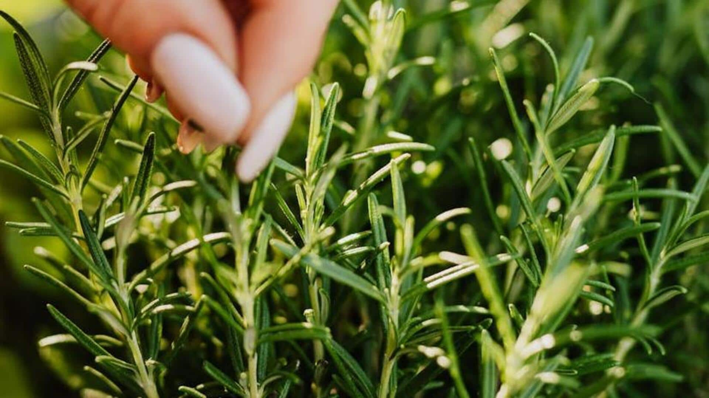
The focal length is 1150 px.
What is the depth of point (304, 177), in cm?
21.1
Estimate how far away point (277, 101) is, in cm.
19.8
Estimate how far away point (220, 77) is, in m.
0.19
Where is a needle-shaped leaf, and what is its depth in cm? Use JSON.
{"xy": [107, 131], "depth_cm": 20.6}
